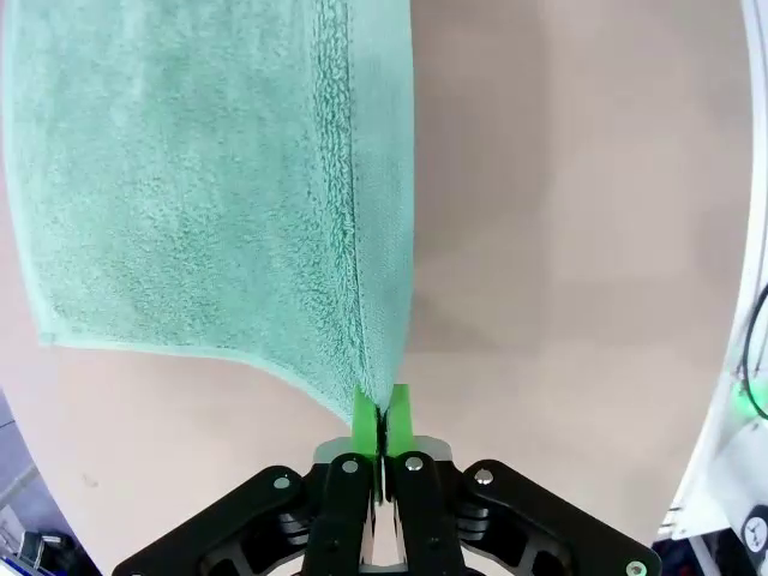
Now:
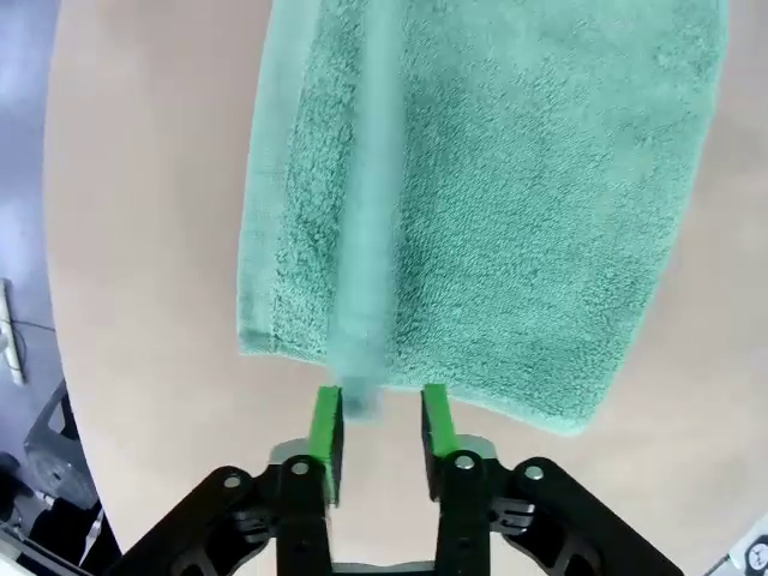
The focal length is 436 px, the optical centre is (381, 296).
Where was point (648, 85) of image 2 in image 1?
[143, 96]
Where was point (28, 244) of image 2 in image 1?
hidden
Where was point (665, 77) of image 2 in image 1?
[152, 82]
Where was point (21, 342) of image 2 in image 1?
hidden
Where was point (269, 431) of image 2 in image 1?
[79, 400]
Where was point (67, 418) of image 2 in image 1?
hidden
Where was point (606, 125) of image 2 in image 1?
[128, 139]
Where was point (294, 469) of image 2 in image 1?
on the gripper
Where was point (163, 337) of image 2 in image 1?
[25, 347]
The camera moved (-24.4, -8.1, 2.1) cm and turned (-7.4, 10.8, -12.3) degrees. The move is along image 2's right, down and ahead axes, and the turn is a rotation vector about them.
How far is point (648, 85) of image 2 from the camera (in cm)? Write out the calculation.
In image 1: (143, 96)
Lens distortion: too large to triangulate
Depth ≈ 13.6 cm
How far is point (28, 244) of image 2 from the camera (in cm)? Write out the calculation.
In image 1: hidden, so can't triangulate
Depth ≈ 115.5 cm
